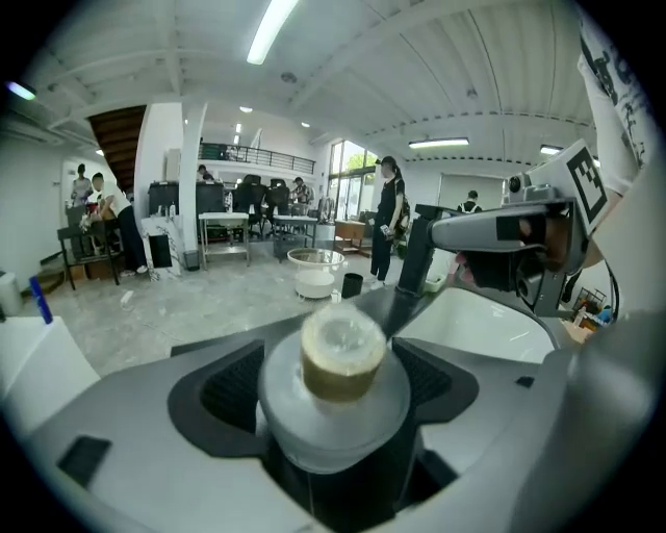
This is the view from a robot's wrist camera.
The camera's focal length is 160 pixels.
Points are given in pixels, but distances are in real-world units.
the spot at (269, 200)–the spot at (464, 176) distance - 556.5 centimeters
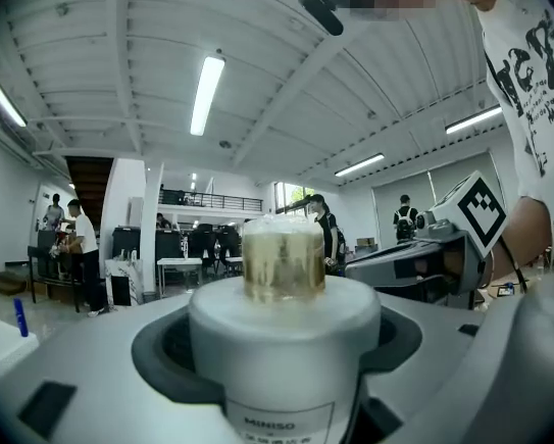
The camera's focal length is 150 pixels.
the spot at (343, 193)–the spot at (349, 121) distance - 369.6 centimeters
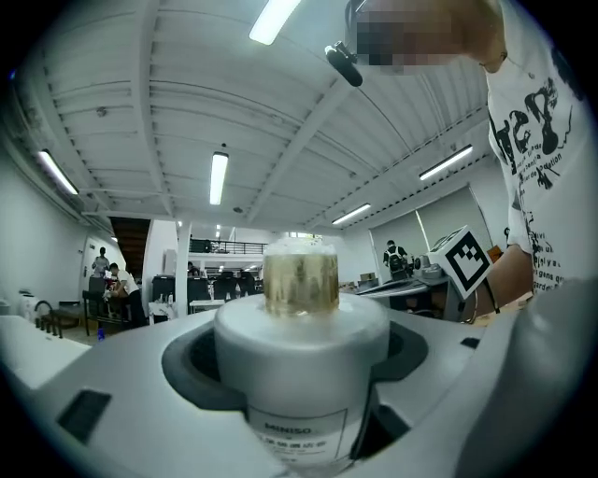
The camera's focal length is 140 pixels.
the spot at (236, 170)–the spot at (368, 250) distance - 529.2 centimeters
